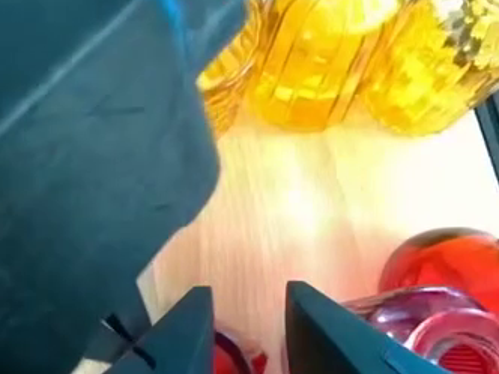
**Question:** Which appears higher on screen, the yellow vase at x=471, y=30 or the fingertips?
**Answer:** The yellow vase at x=471, y=30

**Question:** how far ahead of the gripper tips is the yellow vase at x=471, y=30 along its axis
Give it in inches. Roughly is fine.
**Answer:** Around 5 inches

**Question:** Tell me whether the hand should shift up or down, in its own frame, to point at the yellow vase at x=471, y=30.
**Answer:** Up

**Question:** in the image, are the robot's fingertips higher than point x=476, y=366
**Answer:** Yes

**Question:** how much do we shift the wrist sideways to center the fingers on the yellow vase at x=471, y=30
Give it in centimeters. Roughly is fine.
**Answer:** Right: 10 centimeters

